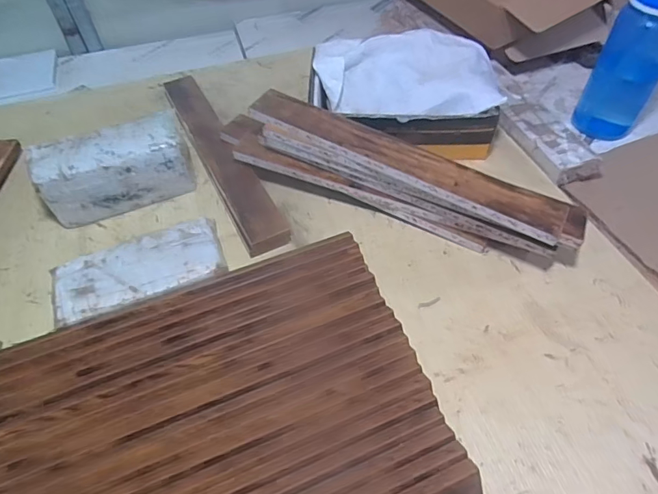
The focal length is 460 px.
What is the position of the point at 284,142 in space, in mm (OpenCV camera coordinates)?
(-67, -159, 692)

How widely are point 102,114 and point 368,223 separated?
591 millimetres

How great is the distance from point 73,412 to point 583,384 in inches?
22.09

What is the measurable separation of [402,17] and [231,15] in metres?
0.426

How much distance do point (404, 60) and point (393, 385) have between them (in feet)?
1.875

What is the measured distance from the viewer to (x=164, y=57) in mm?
1045

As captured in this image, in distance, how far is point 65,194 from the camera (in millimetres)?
657

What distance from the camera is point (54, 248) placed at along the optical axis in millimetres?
684

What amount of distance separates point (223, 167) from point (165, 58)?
462 mm

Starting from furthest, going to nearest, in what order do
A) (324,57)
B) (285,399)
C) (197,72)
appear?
(197,72) → (324,57) → (285,399)

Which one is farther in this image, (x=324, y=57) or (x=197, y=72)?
(x=197, y=72)

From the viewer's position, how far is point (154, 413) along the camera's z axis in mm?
468

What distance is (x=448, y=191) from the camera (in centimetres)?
60.6

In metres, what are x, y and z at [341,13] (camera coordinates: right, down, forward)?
(0.031, -0.603, 1.187)

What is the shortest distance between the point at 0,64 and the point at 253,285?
861 millimetres

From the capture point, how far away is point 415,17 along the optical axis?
111.0 cm

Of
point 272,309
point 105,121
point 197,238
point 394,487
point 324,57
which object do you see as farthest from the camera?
point 105,121

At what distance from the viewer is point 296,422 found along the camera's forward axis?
45.8 cm

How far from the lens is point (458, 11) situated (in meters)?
0.949

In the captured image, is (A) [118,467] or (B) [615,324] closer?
(A) [118,467]

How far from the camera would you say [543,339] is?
1.880 ft

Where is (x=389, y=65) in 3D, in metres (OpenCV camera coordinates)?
(0.107, -0.317, 0.804)

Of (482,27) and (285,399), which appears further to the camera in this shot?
(482,27)
